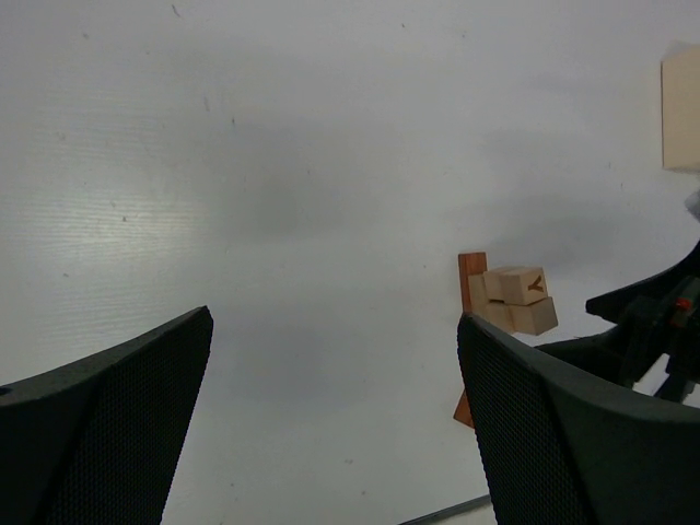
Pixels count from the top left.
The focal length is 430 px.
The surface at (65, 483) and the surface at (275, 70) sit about 42.0 centimeters from each other.
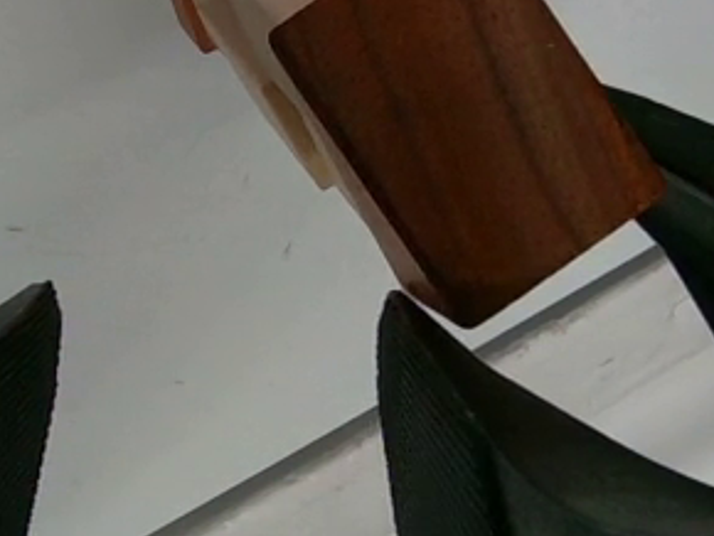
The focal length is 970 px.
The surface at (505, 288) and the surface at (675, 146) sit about 3.4 centimeters from each other.
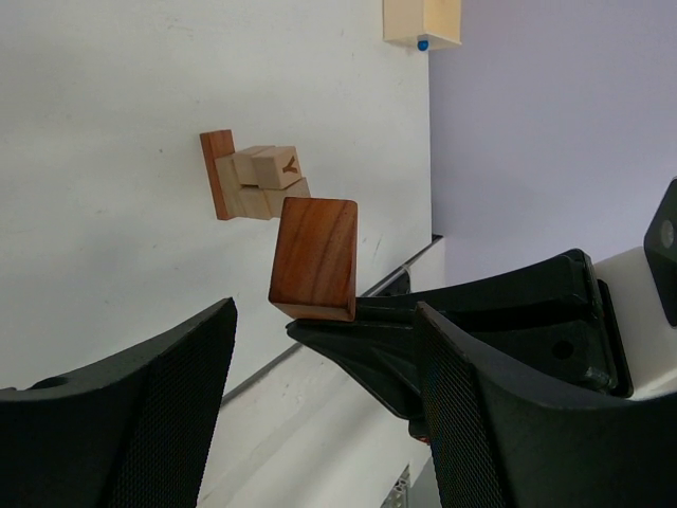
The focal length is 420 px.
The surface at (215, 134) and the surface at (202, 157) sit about 2.6 centimeters from each other.
